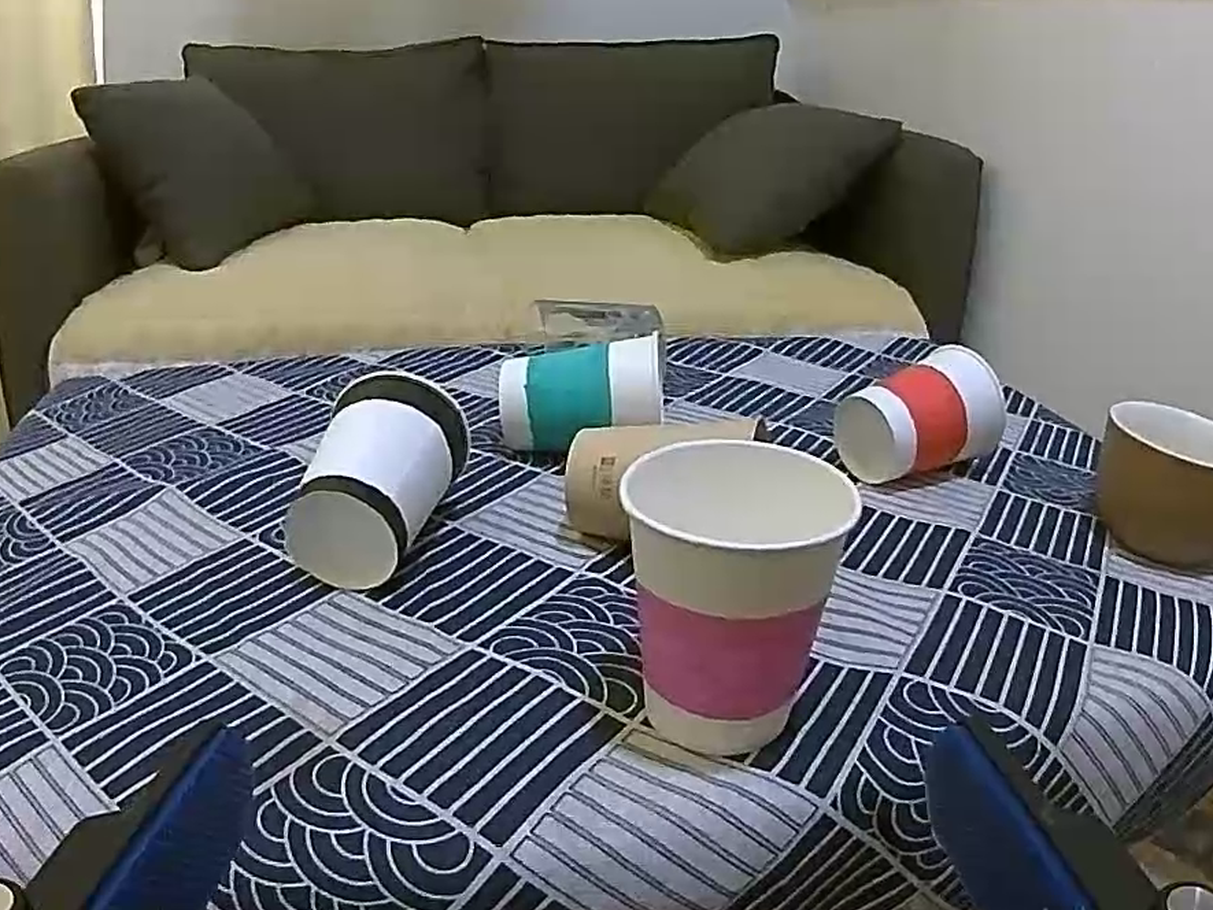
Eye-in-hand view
From one end to the other, the pink-banded paper cup at (746, 513) is roughly 4.2 inches.
The 3D distance between the brown mug at (1180, 476) and the teal-banded cup at (557, 396) comes to 13.6 inches.
For the pink-banded paper cup at (746, 513), the width is 2.4 inches.
Depth-wise, of the red-banded cup at (936, 414) and the brown mug at (1180, 476), the nearer is the brown mug.
